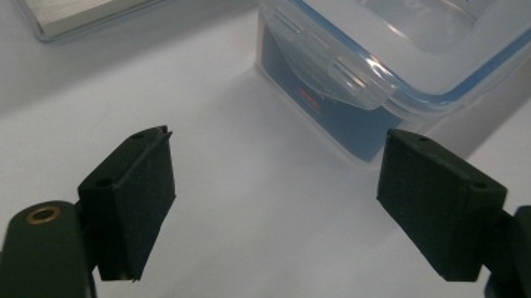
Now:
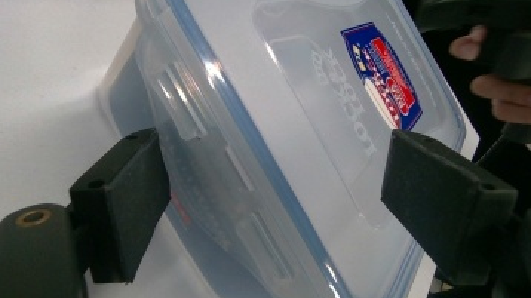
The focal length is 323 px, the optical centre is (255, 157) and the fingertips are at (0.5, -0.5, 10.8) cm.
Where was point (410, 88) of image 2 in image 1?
out of view
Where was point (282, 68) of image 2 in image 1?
out of view
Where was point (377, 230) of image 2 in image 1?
[442, 55]
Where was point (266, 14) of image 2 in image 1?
out of view
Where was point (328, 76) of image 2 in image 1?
out of view
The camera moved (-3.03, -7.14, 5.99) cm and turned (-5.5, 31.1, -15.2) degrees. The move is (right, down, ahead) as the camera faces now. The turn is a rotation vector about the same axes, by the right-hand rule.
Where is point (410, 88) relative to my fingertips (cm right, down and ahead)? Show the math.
In image 1: out of view, so can't triangulate
Depth by eye ≈ 15.8 cm
Right of the camera = (x - centre x) * depth / focal length = (410 - 255) * 15.8 / 323 = 7.6 cm
Down from the camera = (y - centre y) * depth / focal length = (88 - 157) * 15.8 / 323 = -3.4 cm
Offset = (right, down, depth) - fingertips = (7.6, -3.4, 15.8) - (0.5, -0.5, 10.8) = (7.1, -2.9, 5.0) cm
If I closed now, would that point be between the fingertips? no
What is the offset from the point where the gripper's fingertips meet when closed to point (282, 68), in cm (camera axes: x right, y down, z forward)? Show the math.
In image 1: out of view, so can't triangulate
Depth by eye ≈ 9.6 cm
Right of the camera = (x - centre x) * depth / focal length = (282 - 255) * 9.6 / 323 = 0.8 cm
Down from the camera = (y - centre y) * depth / focal length = (68 - 157) * 9.6 / 323 = -2.6 cm
Offset = (right, down, depth) - fingertips = (0.8, -2.6, 9.6) - (0.5, -0.5, 10.8) = (0.3, -2.1, -1.2) cm
If I closed now, would that point be between the fingertips? no
